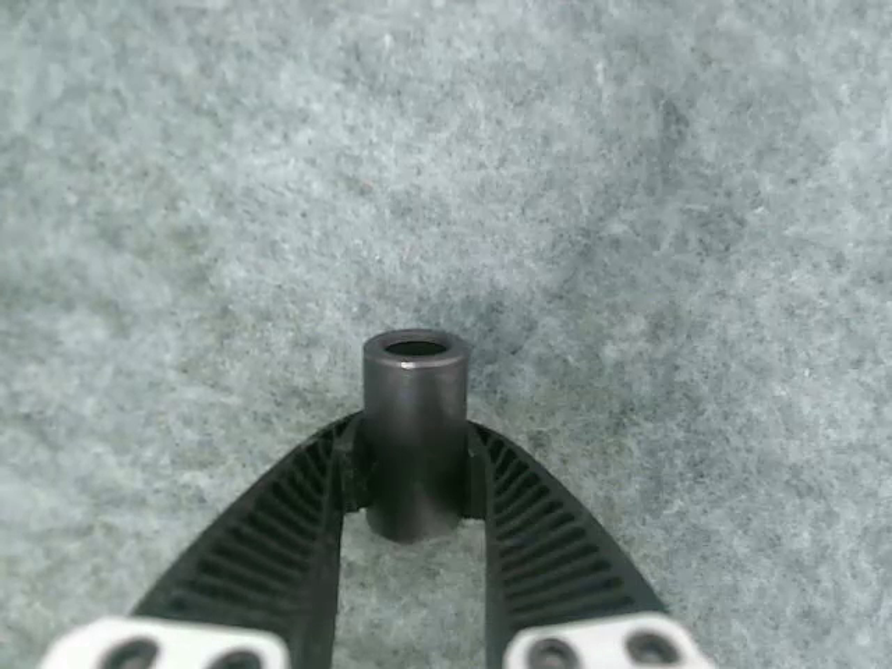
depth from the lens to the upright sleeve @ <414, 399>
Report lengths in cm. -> Estimated at 10.9 cm.
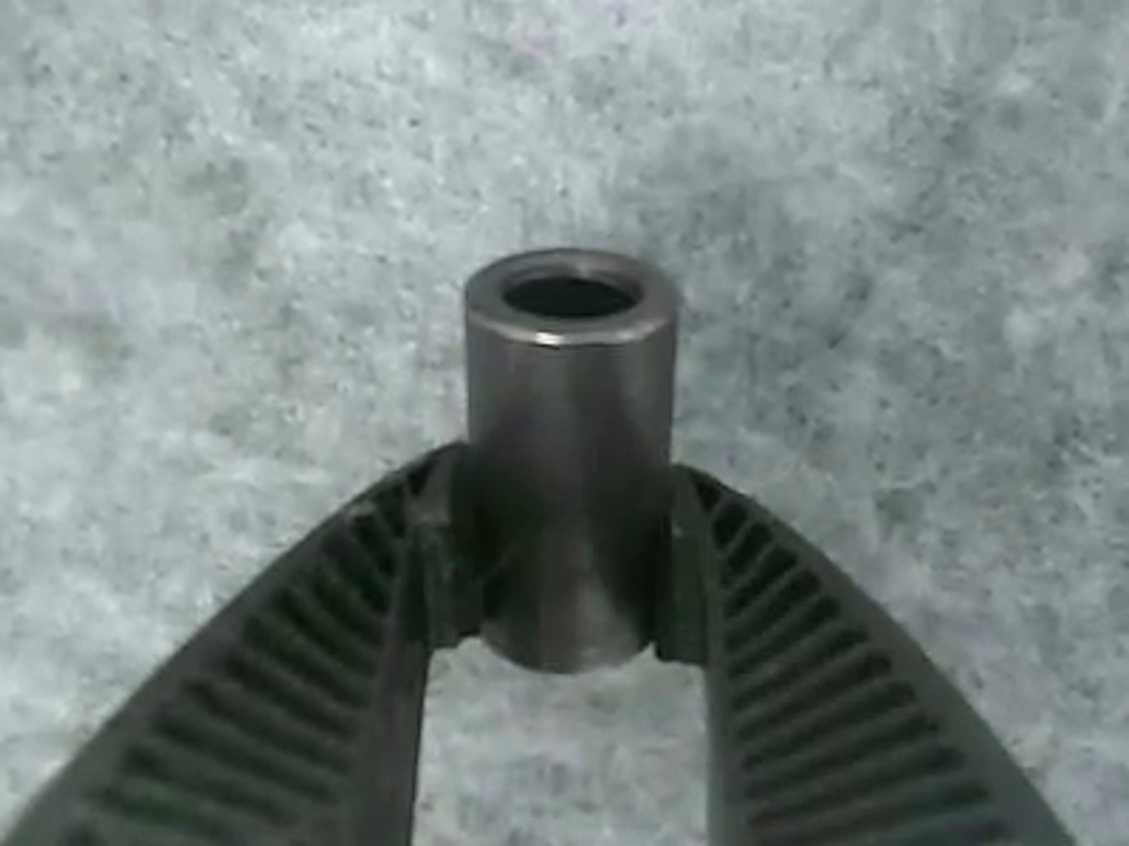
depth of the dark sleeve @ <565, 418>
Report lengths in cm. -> Estimated at 11.2 cm.
